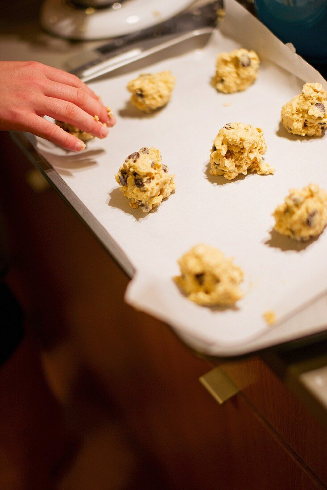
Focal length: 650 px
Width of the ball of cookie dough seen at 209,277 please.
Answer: ~5.5 centimetres
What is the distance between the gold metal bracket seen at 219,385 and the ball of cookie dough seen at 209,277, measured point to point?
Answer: ~9.7 centimetres
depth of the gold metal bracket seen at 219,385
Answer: ~53.4 centimetres
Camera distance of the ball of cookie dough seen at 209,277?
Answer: ~50.1 centimetres
